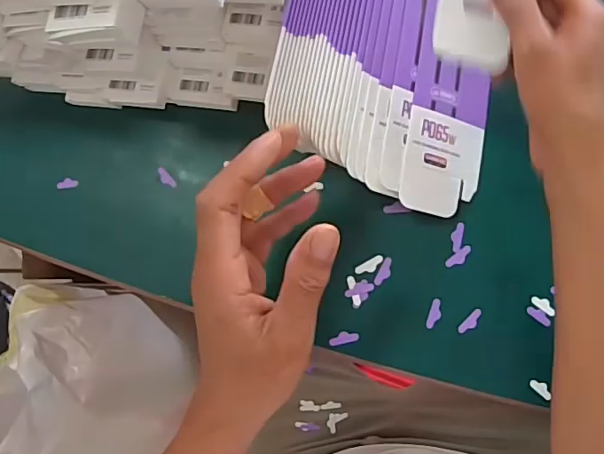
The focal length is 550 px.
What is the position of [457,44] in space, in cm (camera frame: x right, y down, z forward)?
(9.7, -11.4, 31.8)

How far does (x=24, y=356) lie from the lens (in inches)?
17.86

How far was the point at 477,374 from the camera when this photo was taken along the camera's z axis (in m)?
0.39

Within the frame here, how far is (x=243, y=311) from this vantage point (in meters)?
0.30

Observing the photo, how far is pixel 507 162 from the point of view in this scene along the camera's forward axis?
1.286ft

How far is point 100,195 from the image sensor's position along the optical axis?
439mm

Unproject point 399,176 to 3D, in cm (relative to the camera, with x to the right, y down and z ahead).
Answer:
(6.8, -3.5, 37.4)

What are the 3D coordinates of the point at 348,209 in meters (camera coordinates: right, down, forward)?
(0.035, -0.013, 0.408)

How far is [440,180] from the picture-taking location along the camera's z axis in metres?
0.39

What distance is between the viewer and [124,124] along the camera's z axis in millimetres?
441

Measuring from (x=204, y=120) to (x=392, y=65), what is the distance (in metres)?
0.16

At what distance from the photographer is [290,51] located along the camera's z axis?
14.19 inches

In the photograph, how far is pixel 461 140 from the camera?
0.39 meters
